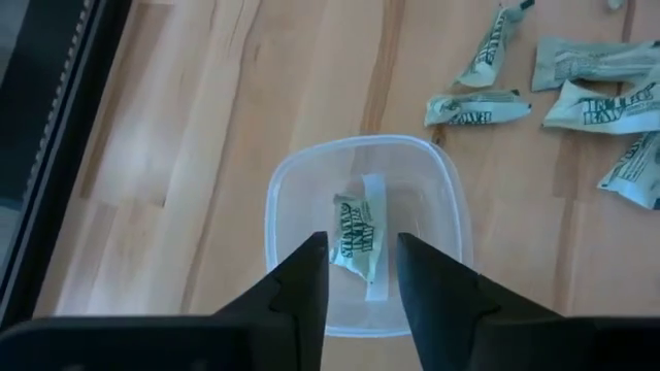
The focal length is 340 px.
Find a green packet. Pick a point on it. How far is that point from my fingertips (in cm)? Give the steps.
Where the fingertips would meet: pixel (363, 247), depth ~ 11.0 cm
Green packet: pixel (498, 106), depth ~ 17.5 cm
Forward = object depth - fingertip depth = 17.5 - 11.0 = 6.5 cm
Right of the fingertips ~ 7.7 cm
Down from the fingertips ~ -6.2 cm
Total distance = sqrt(forward**2 + right**2 + down**2) = sqrt(6.5**2 + 7.7**2 + (-6.2)**2) = 11.8 cm
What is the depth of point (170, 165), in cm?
24.9
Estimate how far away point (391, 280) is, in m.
0.185
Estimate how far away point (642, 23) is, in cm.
17.2
